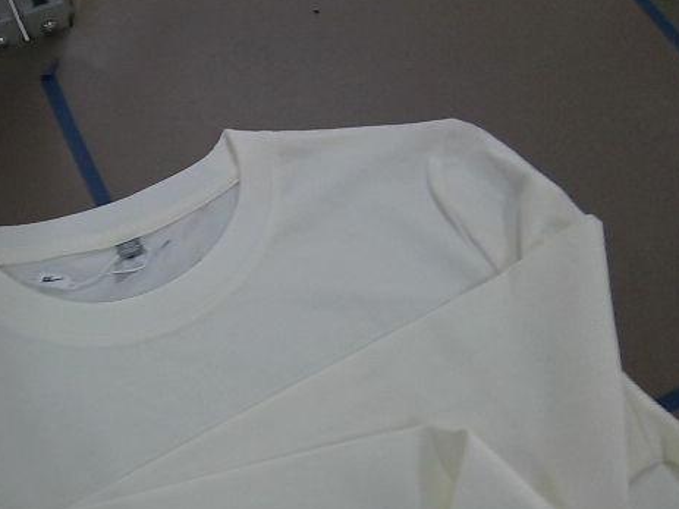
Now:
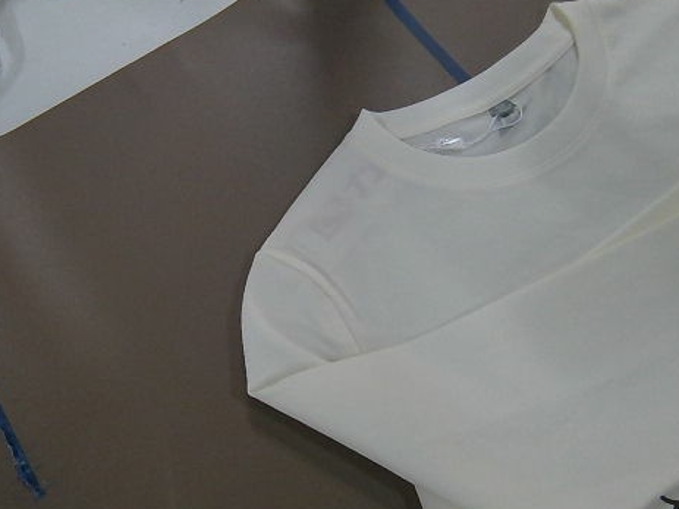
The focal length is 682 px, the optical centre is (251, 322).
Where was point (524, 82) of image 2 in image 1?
[167, 220]
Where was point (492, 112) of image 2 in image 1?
[118, 249]
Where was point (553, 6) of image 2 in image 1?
[226, 133]
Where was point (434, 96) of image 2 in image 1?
[60, 217]
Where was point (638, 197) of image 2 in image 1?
[250, 386]
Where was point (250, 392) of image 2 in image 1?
out of view
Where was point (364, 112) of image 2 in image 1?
out of view
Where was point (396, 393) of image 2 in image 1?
out of view
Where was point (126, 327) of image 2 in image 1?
out of view
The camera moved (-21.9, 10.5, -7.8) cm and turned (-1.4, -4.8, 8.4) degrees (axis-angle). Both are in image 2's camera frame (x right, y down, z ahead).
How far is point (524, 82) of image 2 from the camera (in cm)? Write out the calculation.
In image 1: (167, 220)
Lens distortion: small
With the camera's turn undone = (167, 220) rotated by (1.4, 4.8, -8.4) degrees = (209, 213)
Disparity in x = 209 − 524 = -315 px
Pixels from centre = 209 − 251 = -42 px
Depth = (focal length × move right − pixels from centre × move ahead) / disparity = (682 × (-21.9) − (-42) × (-7.8)) / (-315) = (-14935.8 − 327.6) / (-315) = -15263.4 / (-315) = 48.5 cm
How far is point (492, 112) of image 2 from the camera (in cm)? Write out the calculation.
In image 1: (118, 249)
Lens distortion: small
With the camera's turn undone = (118, 249) rotated by (1.4, 4.8, -8.4) degrees = (166, 249)
Disparity in x = 166 − 492 = -326 px
Pixels from centre = 166 − 251 = -85 px
Depth = (focal length × move right − pixels from centre × move ahead) / disparity = (682 × (-21.9) − (-85) × (-7.8)) / (-326) = (-14935.8 − 663) / (-326) = -15598.8 / (-326) = 47.8 cm
